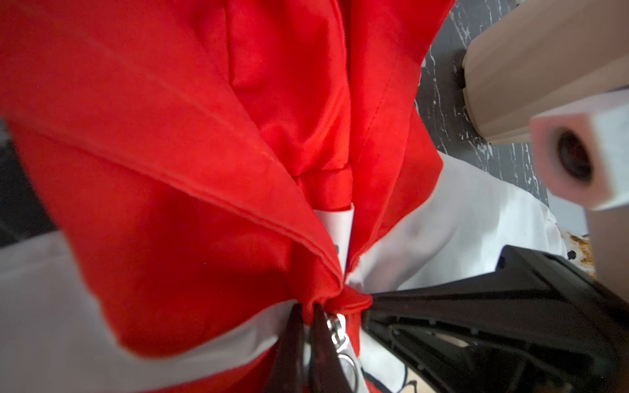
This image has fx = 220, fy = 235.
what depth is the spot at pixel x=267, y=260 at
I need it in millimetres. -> approximately 86 millimetres
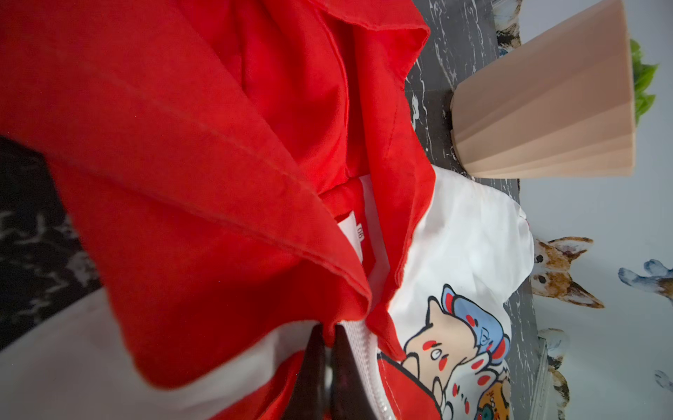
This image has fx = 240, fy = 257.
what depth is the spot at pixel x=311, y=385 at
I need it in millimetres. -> approximately 61 millimetres
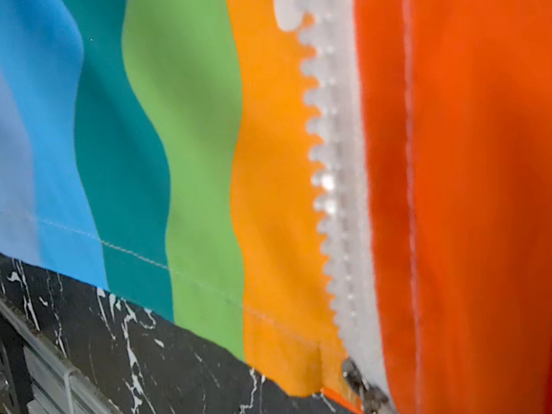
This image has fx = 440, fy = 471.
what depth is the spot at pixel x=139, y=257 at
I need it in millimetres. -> approximately 169 millimetres
